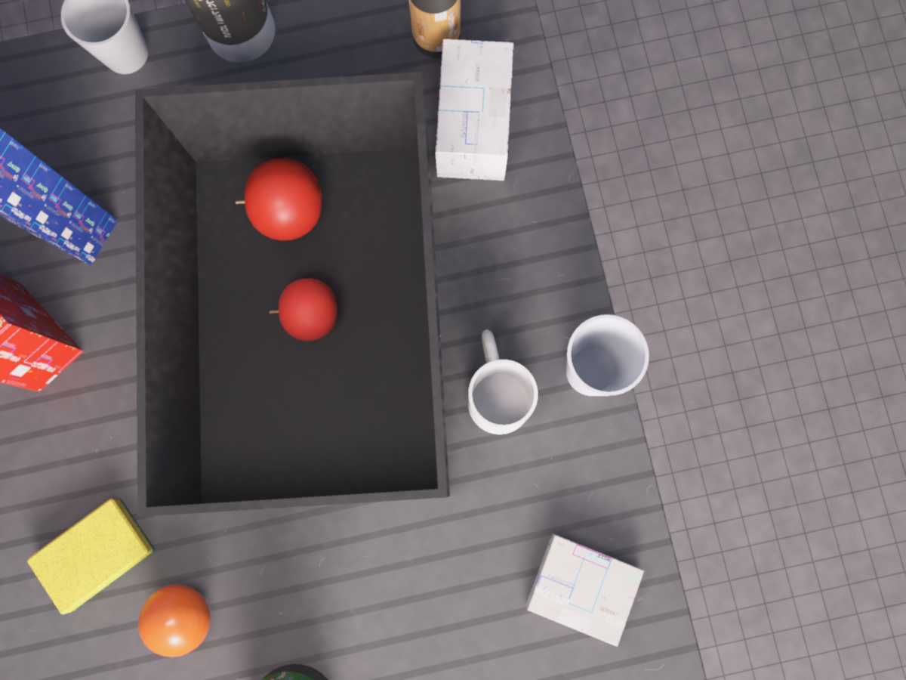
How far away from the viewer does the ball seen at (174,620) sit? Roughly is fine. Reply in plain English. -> Approximately 0.86m.
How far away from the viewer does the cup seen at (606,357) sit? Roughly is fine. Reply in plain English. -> Approximately 0.95m.
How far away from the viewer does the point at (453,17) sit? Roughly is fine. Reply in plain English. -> Approximately 0.94m.
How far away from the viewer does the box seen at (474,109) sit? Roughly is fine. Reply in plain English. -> Approximately 0.93m.
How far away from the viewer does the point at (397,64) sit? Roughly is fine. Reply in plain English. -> Approximately 1.01m.
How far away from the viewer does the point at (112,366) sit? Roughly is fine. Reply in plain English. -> Approximately 0.96m.
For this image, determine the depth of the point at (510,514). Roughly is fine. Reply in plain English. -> Roughly 0.93m.
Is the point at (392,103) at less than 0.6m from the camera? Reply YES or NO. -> NO
